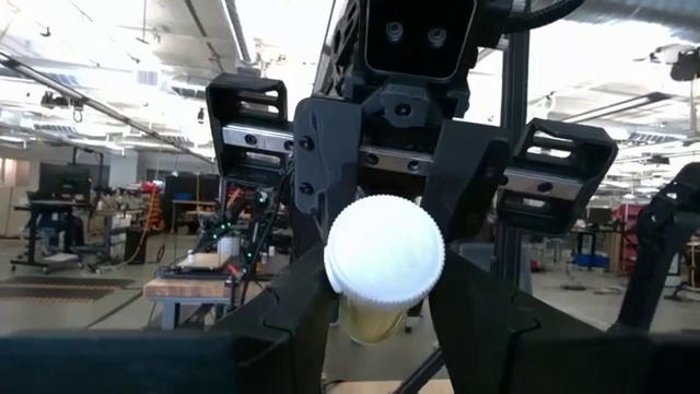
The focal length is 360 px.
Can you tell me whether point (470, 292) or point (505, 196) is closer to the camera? point (470, 292)
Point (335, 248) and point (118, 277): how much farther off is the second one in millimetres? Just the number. 4185
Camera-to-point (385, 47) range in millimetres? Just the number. 156
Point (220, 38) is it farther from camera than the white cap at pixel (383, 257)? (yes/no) yes
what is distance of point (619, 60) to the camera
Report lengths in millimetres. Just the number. 3619
